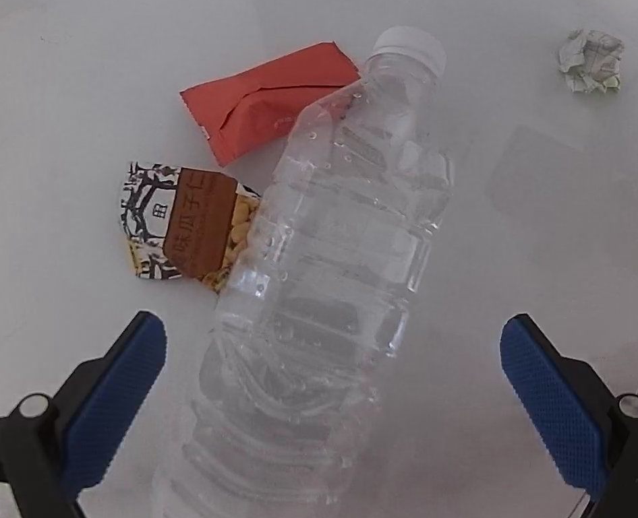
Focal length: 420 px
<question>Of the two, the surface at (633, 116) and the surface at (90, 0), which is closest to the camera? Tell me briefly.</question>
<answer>Pretty sure it's the surface at (633, 116).</answer>
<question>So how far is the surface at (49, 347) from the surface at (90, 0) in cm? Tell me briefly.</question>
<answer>My estimate is 22.7 centimetres.</answer>
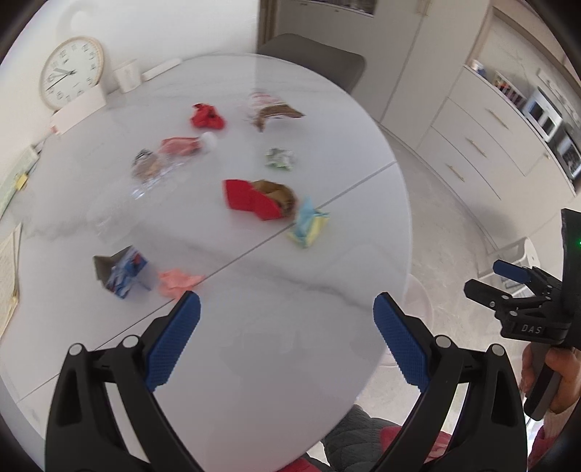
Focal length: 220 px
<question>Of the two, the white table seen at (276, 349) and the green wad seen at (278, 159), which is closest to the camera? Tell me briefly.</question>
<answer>Pretty sure it's the white table.</answer>
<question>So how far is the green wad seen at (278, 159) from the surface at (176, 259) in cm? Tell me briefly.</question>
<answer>My estimate is 21.6 centimetres.</answer>
